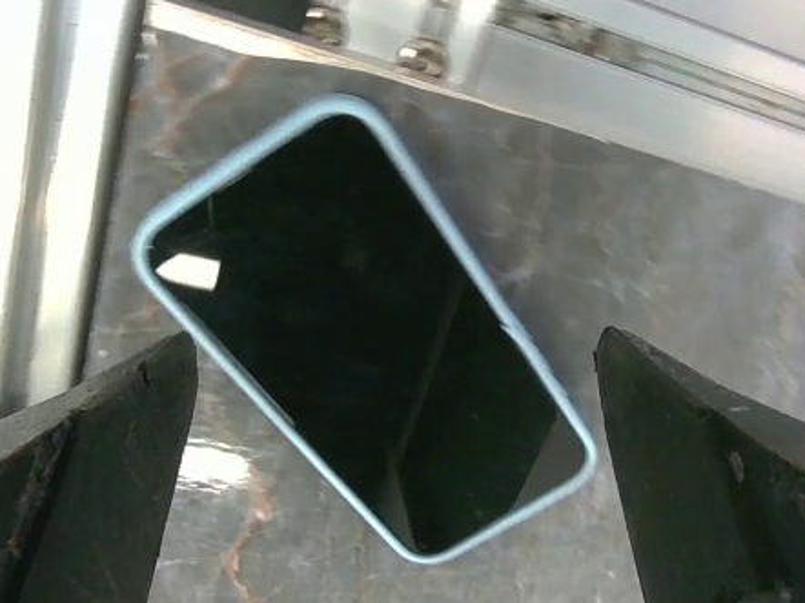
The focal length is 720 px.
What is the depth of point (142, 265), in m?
0.184
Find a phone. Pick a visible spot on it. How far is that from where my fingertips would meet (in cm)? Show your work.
Where the fingertips would meet: pixel (395, 352), depth ≈ 14.9 cm
Phone: pixel (310, 261), depth ≈ 19.1 cm
Ahead = object depth − fingertip depth = 19.1 − 14.9 = 4.2 cm
Right of the fingertips ≈ -2.3 cm
Down from the fingertips ≈ -1.9 cm
Total distance = √(ahead² + right² + down²) = √(4.2² + (-2.3)² + (-1.9)²) = 5.2 cm
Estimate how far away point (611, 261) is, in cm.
21.5
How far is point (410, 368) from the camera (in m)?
0.210
